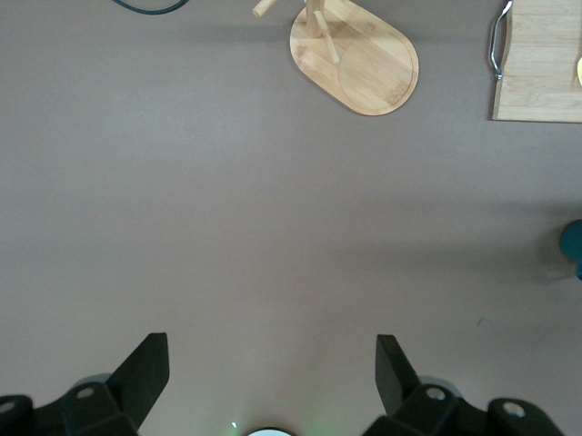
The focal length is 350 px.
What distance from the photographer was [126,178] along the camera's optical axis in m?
0.62

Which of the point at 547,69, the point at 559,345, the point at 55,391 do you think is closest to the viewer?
the point at 547,69

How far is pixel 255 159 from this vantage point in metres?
0.61

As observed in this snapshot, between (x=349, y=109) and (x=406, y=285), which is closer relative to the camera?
(x=349, y=109)

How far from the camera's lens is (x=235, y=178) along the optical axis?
2.019 feet

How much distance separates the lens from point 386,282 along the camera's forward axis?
25.20 inches

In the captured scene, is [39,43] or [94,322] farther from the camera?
[94,322]

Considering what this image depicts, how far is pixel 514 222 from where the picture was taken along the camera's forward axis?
24.07 inches

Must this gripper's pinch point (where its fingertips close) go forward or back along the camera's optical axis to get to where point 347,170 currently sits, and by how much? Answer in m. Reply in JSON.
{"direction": "forward", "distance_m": 0.442}

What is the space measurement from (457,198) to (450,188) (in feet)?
0.07

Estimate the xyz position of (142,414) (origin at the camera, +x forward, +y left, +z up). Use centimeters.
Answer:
(12.4, 5.4, -6.9)

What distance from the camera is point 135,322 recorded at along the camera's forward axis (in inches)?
26.59

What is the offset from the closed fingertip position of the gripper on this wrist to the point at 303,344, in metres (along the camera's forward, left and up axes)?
(0.506, -0.028, -0.172)

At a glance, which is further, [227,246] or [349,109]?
[227,246]

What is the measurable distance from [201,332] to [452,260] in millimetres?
485

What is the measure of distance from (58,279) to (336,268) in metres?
0.52

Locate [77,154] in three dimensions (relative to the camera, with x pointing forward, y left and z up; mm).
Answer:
(618, 382, 119)

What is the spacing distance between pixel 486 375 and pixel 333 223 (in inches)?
16.52

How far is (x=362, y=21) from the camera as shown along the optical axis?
0.55 metres

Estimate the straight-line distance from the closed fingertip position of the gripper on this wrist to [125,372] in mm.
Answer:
67

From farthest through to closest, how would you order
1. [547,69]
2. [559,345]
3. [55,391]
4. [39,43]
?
[55,391] > [559,345] > [39,43] > [547,69]

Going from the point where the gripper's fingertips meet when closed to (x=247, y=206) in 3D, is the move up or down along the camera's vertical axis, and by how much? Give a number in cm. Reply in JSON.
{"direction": "up", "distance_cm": 8.9}

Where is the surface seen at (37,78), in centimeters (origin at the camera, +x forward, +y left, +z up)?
(59.6, 43.7, 24.5)

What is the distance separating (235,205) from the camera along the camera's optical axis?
2.049 ft

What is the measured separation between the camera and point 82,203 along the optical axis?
634 mm

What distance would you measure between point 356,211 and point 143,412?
52.7 centimetres

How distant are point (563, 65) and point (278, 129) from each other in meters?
0.46
